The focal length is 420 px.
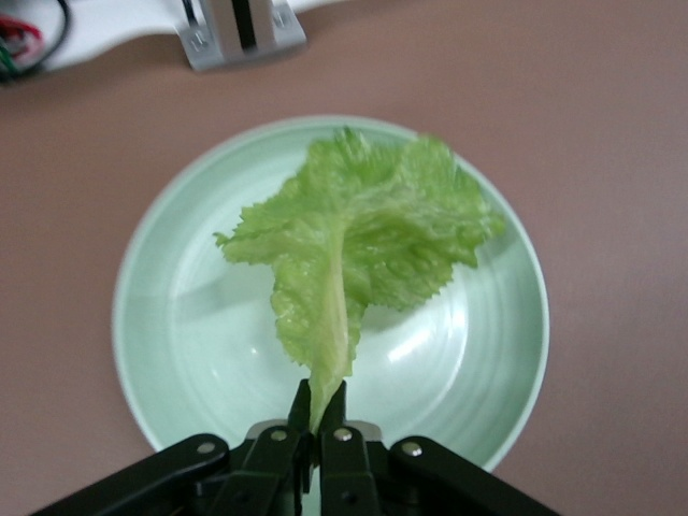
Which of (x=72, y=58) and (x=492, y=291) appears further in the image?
(x=72, y=58)

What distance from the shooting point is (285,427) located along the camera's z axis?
0.409 ft

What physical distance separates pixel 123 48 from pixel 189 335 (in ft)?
0.699

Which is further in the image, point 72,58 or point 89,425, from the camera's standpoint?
point 72,58

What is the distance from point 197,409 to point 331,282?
0.084 metres

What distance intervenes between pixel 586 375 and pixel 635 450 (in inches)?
1.46

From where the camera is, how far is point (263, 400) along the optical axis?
0.185 m

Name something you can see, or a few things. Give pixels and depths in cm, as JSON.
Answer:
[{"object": "mint plate", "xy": [172, 355], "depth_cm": 18.6}, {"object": "lettuce", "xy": [360, 242], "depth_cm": 15.9}]

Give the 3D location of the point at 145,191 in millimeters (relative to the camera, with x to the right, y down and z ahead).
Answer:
(-113, -40, 233)

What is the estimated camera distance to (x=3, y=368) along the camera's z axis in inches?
7.59

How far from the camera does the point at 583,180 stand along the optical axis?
9.83 inches

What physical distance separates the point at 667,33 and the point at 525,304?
10.26 inches

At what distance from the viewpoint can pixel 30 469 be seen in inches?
7.00

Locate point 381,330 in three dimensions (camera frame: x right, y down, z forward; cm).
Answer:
(1.6, 3.3, 20.1)

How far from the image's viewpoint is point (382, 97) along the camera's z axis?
26.8 cm

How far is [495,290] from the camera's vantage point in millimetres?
208

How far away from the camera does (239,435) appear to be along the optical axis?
177mm
